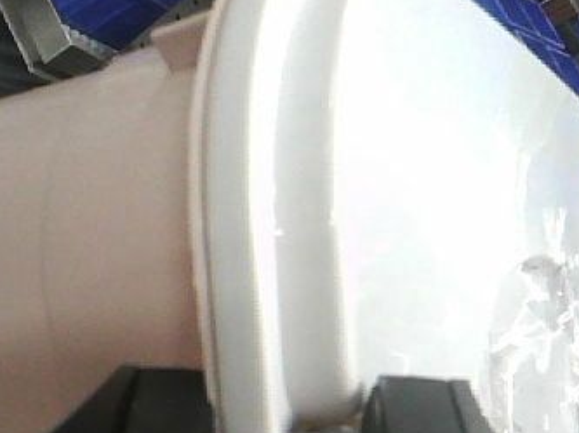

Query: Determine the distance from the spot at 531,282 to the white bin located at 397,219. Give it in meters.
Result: 0.07 meters.
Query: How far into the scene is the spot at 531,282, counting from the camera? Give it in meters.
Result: 0.18 meters.
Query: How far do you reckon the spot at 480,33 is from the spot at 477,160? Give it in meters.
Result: 0.03 meters.
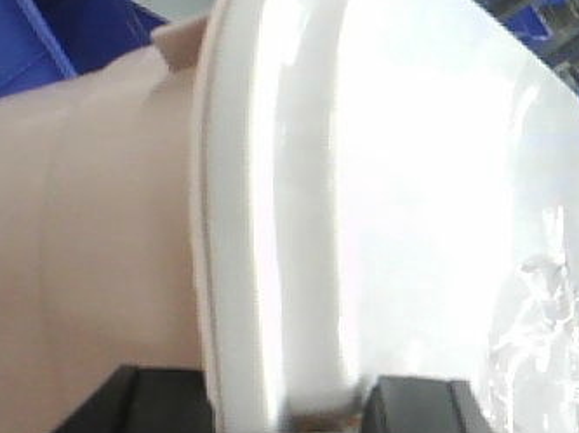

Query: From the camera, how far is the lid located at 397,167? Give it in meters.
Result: 0.13 meters.
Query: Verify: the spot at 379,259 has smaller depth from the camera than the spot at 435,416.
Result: No.
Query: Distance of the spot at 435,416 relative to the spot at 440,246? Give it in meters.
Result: 0.05 meters.
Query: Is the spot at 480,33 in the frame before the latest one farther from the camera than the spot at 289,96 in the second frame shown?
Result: Yes.
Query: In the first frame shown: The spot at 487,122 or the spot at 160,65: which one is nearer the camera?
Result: The spot at 160,65.
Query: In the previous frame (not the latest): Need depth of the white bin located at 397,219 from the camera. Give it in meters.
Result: 0.12 meters.
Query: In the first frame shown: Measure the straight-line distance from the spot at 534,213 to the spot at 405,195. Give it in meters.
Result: 0.07 meters.
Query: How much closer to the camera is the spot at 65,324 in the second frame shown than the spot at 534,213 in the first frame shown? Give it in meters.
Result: 0.06 meters.
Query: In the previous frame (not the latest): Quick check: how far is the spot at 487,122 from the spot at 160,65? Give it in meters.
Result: 0.07 meters.
